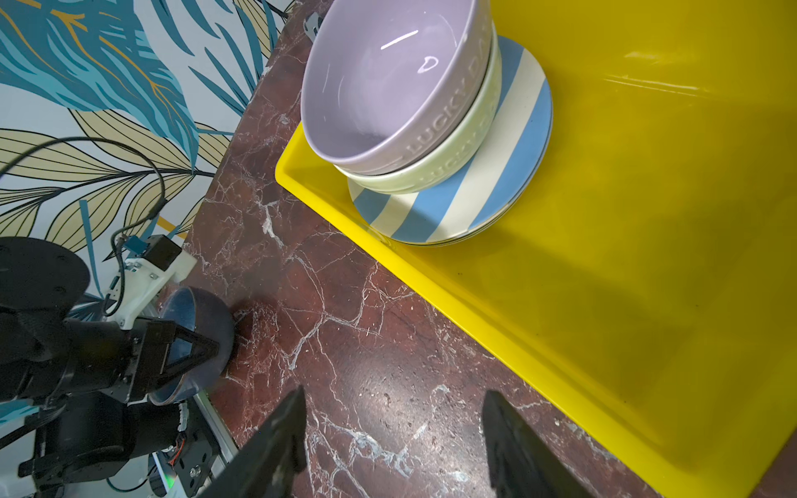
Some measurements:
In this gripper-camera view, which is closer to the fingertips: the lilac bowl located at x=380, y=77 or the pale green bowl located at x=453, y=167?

The pale green bowl

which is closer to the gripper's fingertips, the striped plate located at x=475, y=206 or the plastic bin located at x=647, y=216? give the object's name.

The striped plate

